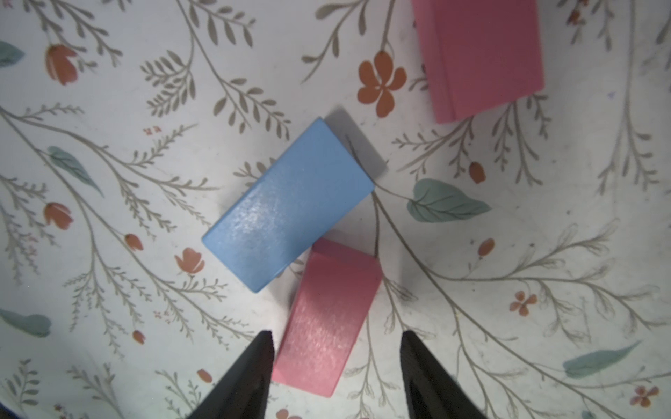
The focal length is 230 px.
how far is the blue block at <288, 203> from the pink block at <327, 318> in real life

I get 0.05 metres.

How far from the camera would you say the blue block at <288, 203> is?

Depth: 0.08 metres.

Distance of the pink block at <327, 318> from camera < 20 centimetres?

yes

